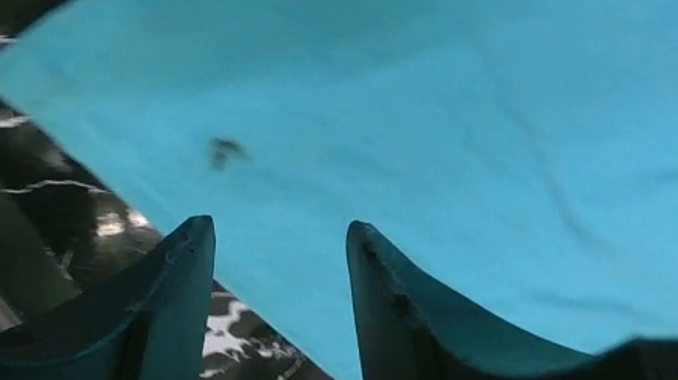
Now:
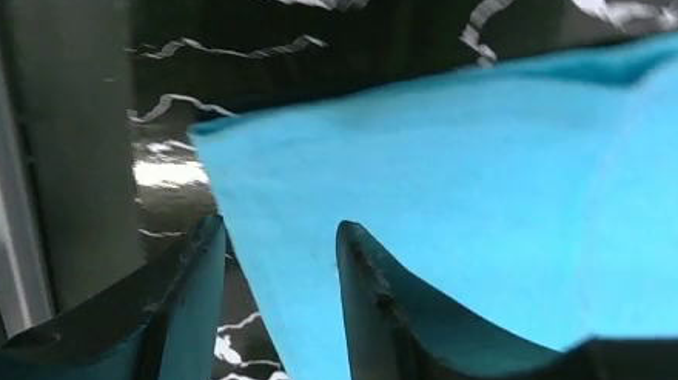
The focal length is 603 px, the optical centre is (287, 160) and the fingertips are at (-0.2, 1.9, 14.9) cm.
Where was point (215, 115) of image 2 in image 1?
out of view
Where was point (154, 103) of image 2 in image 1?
out of view
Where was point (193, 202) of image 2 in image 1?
[34, 145]
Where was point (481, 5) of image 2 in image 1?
out of view
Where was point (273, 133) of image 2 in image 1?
[60, 42]
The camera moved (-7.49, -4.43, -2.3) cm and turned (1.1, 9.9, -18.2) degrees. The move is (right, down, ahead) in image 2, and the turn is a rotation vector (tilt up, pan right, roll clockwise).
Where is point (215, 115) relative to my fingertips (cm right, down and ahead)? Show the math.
In image 1: out of view, so can't triangulate
Depth ≈ 17.8 cm
Right of the camera = (x - centre x) × depth / focal length = (215 - 287) × 17.8 / 603 = -2.1 cm
Down from the camera = (y - centre y) × depth / focal length = (115 - 160) × 17.8 / 603 = -1.3 cm
Offset = (right, down, depth) - fingertips = (-2.1, -1.3, 17.8) - (-0.2, 1.9, 14.9) = (-1.9, -3.2, 2.9) cm
Would closing now pinch that exact spot? no
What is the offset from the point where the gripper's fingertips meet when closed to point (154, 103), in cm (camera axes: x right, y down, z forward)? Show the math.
In image 1: out of view, so can't triangulate
Depth ≈ 17.4 cm
Right of the camera = (x - centre x) × depth / focal length = (154 - 287) × 17.4 / 603 = -3.8 cm
Down from the camera = (y - centre y) × depth / focal length = (103 - 160) × 17.4 / 603 = -1.6 cm
Offset = (right, down, depth) - fingertips = (-3.8, -1.6, 17.4) - (-0.2, 1.9, 14.9) = (-3.6, -3.5, 2.5) cm
Would closing now pinch that exact spot? no
